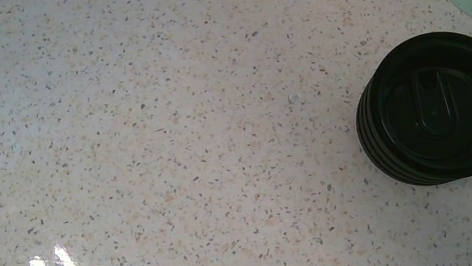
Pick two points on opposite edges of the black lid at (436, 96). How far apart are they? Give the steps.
True span: about 8.9 cm
Edges: (423, 35), (454, 179)
Apparent span = sqrt((454 - 423)^2 + (179 - 35)^2) = 147 px
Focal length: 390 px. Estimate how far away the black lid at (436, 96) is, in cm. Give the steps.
Depth = focal length * true span / apparent span = 390 * 8.9 / 147 = 23.6 cm
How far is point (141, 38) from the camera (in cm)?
31.6
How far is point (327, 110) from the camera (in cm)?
29.2
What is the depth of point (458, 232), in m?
0.267
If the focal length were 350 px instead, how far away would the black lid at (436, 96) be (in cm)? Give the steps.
Depth = focal length * true span / apparent span = 350 * 8.9 / 147 = 21.2 cm
